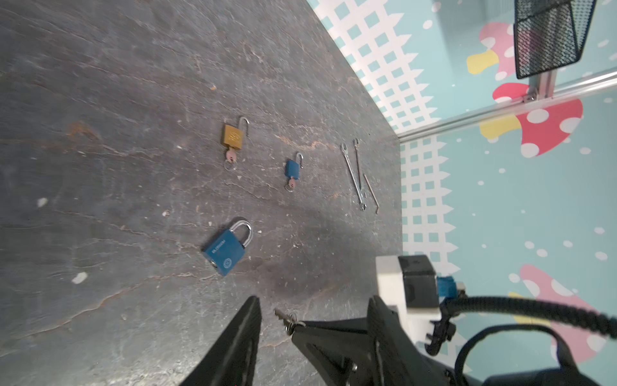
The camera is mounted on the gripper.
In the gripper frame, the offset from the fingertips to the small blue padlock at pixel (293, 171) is 28 mm left, 53 mm down and 273 mm forward.
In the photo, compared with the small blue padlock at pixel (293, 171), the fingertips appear lower.
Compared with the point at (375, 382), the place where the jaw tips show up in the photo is higher.
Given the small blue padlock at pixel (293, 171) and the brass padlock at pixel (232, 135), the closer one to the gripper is the brass padlock.
